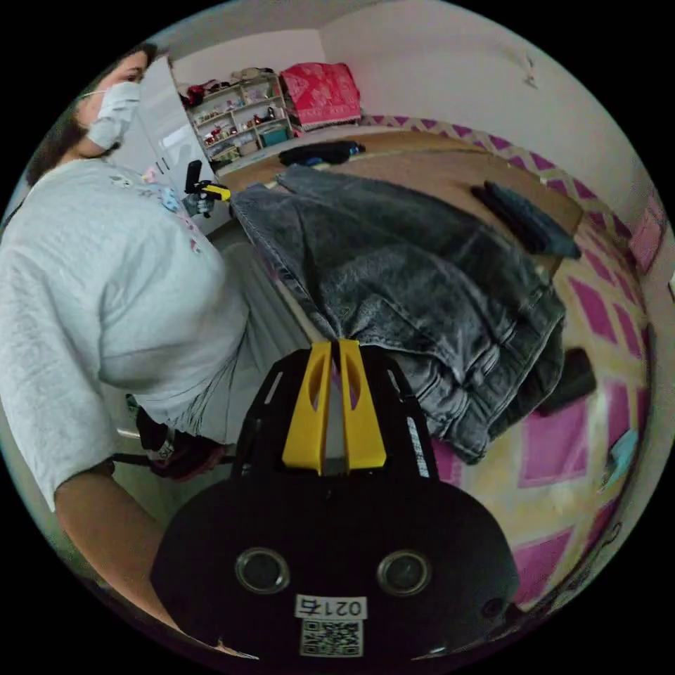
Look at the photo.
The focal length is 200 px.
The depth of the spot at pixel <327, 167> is 0.83 metres.
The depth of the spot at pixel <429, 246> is 0.42 metres.
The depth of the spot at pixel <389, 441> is 0.07 metres.
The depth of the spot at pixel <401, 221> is 0.49 metres.
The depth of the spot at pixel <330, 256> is 0.44 metres.
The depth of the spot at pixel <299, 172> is 0.83 metres.
